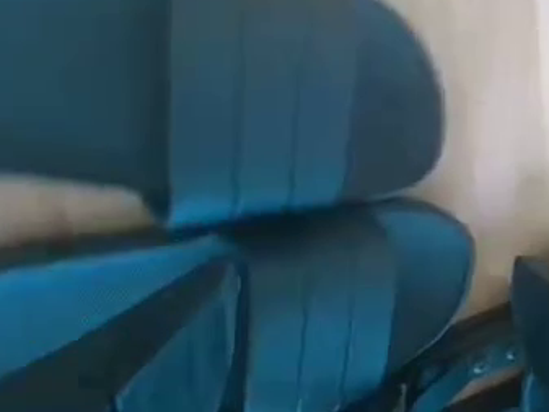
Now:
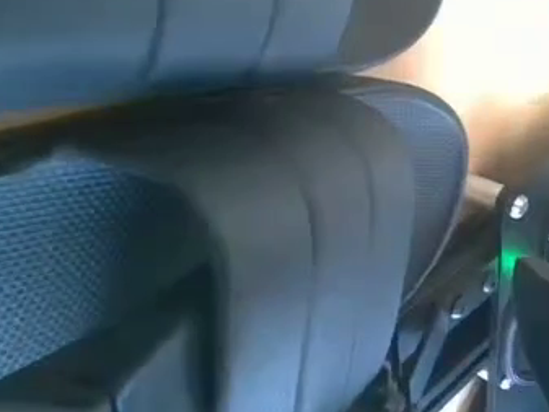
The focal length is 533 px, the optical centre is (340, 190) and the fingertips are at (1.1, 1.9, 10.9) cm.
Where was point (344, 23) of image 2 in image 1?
[343, 172]
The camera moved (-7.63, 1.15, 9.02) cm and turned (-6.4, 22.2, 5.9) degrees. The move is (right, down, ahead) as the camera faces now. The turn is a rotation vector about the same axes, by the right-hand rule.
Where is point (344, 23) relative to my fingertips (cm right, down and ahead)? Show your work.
Same point in image 1: (343, 172)
Lens distortion: small
Corrected for the turn = (343, 172) rotated by (6.4, -22.2, -5.9) degrees = (120, 119)
Parallax in x = 120 − 344 = -224 px
Pixels from centre = 120 − 340 = -220 px
Depth = (focal length × move right − pixels from centre × move ahead) ÷ parallax = (533 × (-7.63) − (-220) × 9.02) ÷ (-224) = (-4066.79 − (-1984.4)) ÷ (-224) = -2082.39 ÷ (-224) = 9.3 cm
Right of the camera = (x − centre x) × depth ÷ focal length = (344 − 340) × 9.3 ÷ 533 = 0.1 cm
Down from the camera = (y − centre y) × depth ÷ focal length = (23 − 190) × 9.3 ÷ 533 = -2.9 cm
From the fingertips = (right, down, depth) − fingertips = (0.1, -2.9, 9.3) − (1.1, 1.9, 10.9) = (-1.0, -4.8, -1.6) cm
Would closing now pinch that exact spot? no
